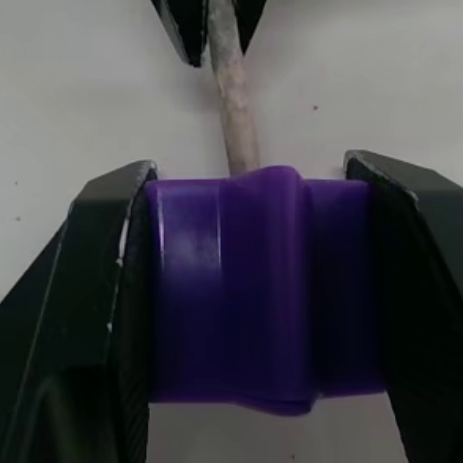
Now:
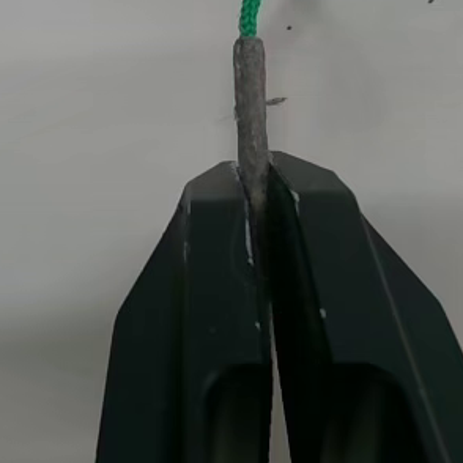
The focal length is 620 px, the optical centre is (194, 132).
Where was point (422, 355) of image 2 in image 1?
on the gripper
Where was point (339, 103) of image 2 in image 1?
hidden
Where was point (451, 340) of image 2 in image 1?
on the gripper
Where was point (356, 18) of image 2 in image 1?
[351, 111]
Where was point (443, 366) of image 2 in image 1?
on the gripper
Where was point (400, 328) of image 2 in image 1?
on the gripper
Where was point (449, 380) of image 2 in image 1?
on the gripper
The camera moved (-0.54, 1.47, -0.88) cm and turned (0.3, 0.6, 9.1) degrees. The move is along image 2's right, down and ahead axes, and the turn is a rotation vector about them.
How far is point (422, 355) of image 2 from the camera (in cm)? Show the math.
Same point in image 1: it moves with the camera, so can't triangulate
Depth by eye ≈ 6.2 cm
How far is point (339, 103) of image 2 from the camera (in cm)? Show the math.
Same point in image 1: hidden, so can't triangulate
Depth by eye ≈ 11.6 cm
